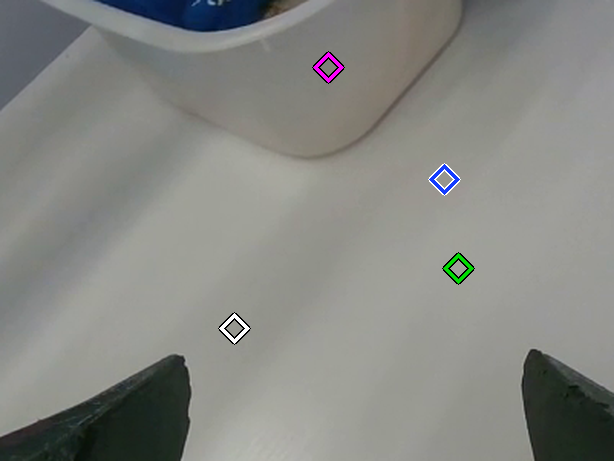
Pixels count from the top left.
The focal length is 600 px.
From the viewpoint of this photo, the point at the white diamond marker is 44 centimeters away.
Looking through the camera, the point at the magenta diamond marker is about 43 centimeters away.
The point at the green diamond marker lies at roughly 40 centimeters from the camera.
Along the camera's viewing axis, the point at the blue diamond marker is 45 centimeters out.
